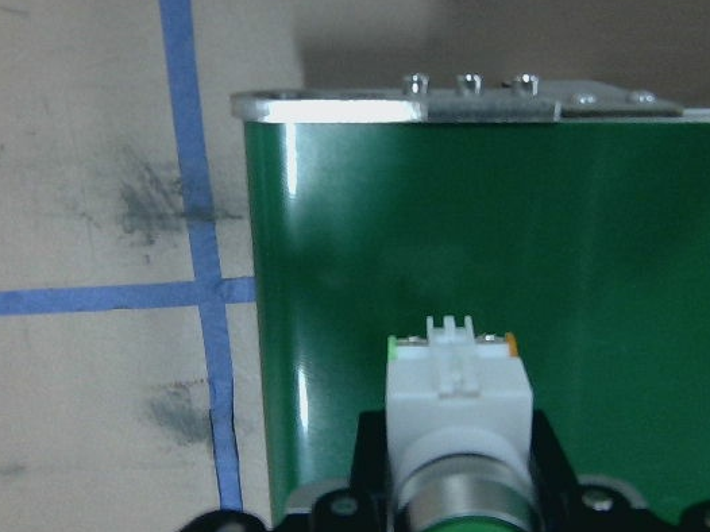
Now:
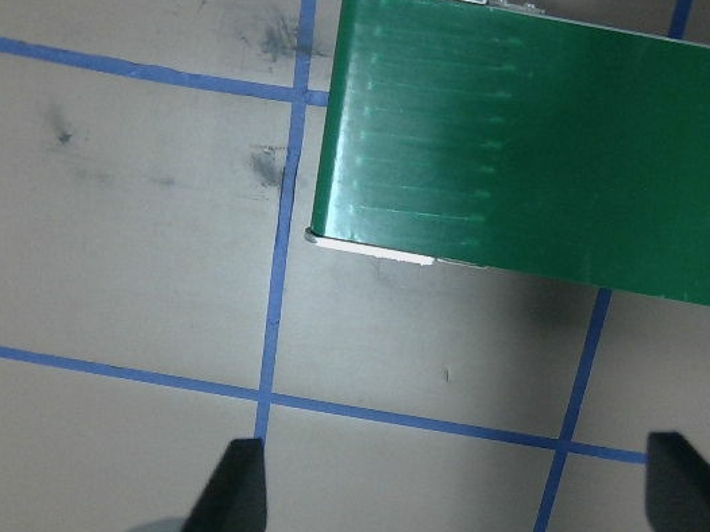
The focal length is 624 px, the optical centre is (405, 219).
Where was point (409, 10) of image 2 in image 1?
[395, 158]
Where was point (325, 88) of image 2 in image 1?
[250, 270]
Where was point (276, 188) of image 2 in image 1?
[203, 444]
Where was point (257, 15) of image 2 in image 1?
[98, 171]
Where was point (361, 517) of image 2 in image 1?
out of view
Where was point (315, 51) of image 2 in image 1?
[220, 213]
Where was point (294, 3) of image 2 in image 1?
[164, 137]
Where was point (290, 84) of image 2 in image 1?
[189, 276]
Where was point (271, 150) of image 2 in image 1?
[182, 388]
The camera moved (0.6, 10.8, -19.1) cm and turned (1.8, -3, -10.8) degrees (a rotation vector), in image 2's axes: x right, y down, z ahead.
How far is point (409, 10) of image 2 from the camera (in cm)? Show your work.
In image 1: (395, 158)
Lens distortion: small
Corrected for the turn = (395, 158) rotated by (-1.8, 3, 10.8) degrees = (437, 180)
Parallax in y = 180 − 10 = 170 px
Pixels from centre = 180 − 219 = -39 px
Depth = (focal length × move down − pixels from centre × move ahead) ÷ parallax = (624 × 10.8 − (-39) × (-19.1)) ÷ 170 = (6739.2 − 744.9) ÷ 170 = 5994.3 ÷ 170 = 35.3 cm
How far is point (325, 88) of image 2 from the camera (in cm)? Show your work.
In image 1: (250, 270)
Lens distortion: small
Corrected for the turn = (250, 270) rotated by (-1.8, 3, 10.8) degrees = (275, 262)
Parallax in y = 262 − 88 = 174 px
Pixels from centre = 262 − 219 = 43 px
Depth = (focal length × move down − pixels from centre × move ahead) ÷ parallax = (624 × 10.8 − 43 × (-19.1)) ÷ 174 = (6739.2 − (-821.3)) ÷ 174 = 7560.5 ÷ 174 = 43.5 cm
